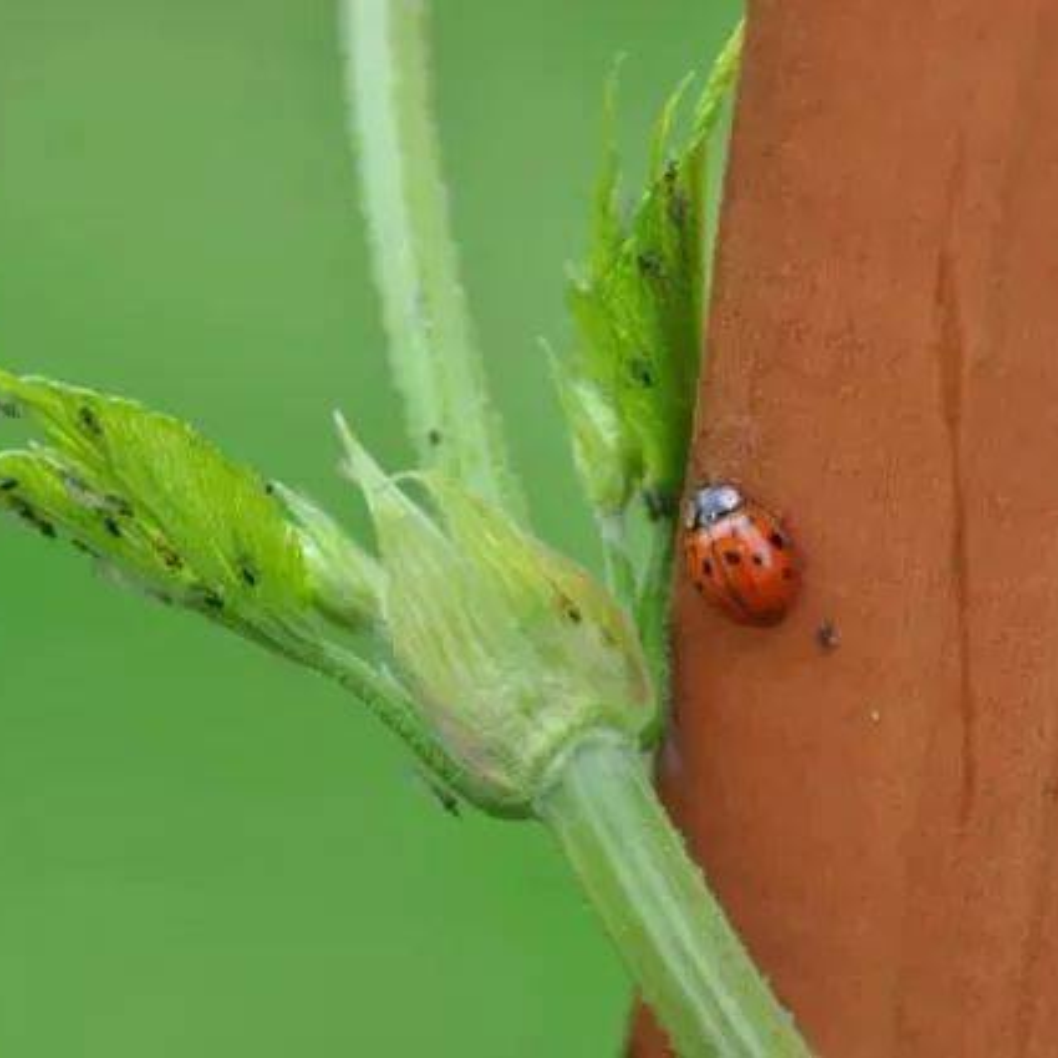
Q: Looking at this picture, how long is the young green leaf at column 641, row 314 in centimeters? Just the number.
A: 2.2
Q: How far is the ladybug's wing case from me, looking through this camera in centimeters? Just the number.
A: 25.8
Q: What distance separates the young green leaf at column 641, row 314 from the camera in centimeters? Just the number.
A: 27.0
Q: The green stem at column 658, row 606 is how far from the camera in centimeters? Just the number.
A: 27.3
